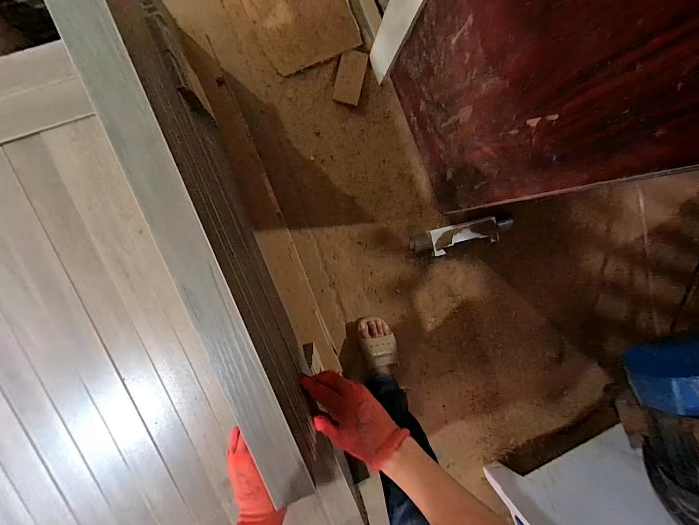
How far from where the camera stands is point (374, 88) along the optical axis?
0.880 metres

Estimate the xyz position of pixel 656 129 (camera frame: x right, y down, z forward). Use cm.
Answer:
(31.8, -13.7, 32.5)

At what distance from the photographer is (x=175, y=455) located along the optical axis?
0.463 metres

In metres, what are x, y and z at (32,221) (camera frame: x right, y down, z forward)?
(-0.414, -0.054, 0.410)

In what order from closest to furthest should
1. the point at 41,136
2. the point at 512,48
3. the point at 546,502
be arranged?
the point at 41,136 → the point at 512,48 → the point at 546,502

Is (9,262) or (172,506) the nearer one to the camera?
(9,262)

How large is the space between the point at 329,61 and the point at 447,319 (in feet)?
2.702

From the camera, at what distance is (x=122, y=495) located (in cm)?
45.6

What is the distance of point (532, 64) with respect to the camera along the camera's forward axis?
430mm

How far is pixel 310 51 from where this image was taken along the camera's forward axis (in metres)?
0.847

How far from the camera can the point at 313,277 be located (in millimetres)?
906

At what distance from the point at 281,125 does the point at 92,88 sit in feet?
2.073

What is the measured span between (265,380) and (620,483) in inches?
42.12

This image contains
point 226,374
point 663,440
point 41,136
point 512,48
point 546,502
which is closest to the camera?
point 226,374

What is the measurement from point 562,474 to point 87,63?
131.8 centimetres

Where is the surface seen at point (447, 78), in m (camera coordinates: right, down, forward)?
(0.192, -0.360, 0.616)

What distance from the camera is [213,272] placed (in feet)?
0.987

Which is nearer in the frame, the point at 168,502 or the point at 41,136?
the point at 41,136

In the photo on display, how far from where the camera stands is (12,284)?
0.410 meters

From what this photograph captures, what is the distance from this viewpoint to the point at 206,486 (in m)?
0.475

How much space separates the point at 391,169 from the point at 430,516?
2.607 feet

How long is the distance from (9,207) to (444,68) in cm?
72.2
